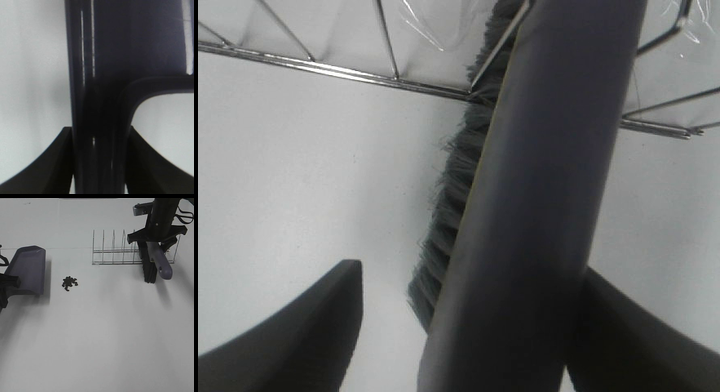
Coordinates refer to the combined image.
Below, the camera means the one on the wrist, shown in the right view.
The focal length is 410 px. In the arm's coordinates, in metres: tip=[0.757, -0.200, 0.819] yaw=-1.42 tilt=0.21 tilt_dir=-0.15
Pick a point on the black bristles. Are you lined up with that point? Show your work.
Black bristles: pixel (450, 205)
Going straight down, the gripper lands at: (459, 287)
Gap right in the picture ≈ 0.002 m
Gap up in the picture ≈ 0.008 m
Picture right, in the arm's axes = (cos(yaw), sin(yaw)) = (cos(-1.42), sin(-1.42)) = (0.150, -0.989)
Picture up, in the arm's axes = (-sin(yaw), cos(yaw)) = (0.989, 0.150)
Move = gap right × picture right + gap up × picture up = 0.002 × (0.150, -0.989) + 0.008 × (0.989, 0.150) = (0.008, -0.001) m
New position = tip + move = (0.757, -0.200) + (0.008, -0.001) = (0.765, -0.201) m
Distance to move = √(0.008² + (-0.001)²) = 0.008 m
Lined up (within 0.02 m)? 0.008 < 0.02, so yes
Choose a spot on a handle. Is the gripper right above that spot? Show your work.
Handle: pixel (540, 205)
Going straight down, the gripper lands at: (459, 287)
Gap right in the picture ≈ 0.018 m
Gap up in the picture ≈ 0.029 m
Picture right, in the arm's axes = (cos(yaw), sin(yaw)) = (cos(-1.42), sin(-1.42)) = (0.150, -0.989)
Picture up, in the arm's axes = (-sin(yaw), cos(yaw)) = (0.989, 0.150)
Move = gap right × picture right + gap up × picture up = 0.018 × (0.150, -0.989) + 0.029 × (0.989, 0.150) = (0.031, -0.013) m
New position = tip + move = (0.757, -0.200) + (0.031, -0.013) = (0.788, -0.213) m
Distance to move = √(0.031² + (-0.013)²) = 0.034 m
Lined up (within 0.02 m)? 0.034 ≥ 0.02, so no
